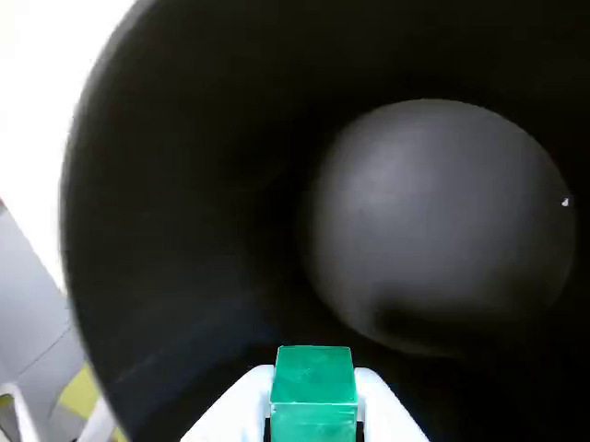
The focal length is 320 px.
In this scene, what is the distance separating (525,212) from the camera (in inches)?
4.17

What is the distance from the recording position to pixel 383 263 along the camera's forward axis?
0.431 ft

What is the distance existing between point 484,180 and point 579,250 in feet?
0.121

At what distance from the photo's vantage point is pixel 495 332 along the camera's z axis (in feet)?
0.402

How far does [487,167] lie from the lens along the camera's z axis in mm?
106

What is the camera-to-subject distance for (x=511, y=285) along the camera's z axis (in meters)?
0.115

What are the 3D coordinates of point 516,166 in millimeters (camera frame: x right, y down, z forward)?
(80, -24, 103)

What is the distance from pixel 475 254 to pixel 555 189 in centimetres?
3.1

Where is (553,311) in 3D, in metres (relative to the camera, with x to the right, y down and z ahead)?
(0.099, 0.024, 0.111)

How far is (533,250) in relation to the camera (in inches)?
4.27

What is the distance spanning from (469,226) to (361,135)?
50mm

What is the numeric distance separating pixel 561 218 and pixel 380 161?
0.196 ft

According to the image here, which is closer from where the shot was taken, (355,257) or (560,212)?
(560,212)

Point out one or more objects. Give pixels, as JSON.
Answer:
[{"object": "green cube", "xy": [313, 385]}]

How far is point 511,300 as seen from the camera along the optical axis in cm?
11.7

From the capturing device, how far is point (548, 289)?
110 millimetres
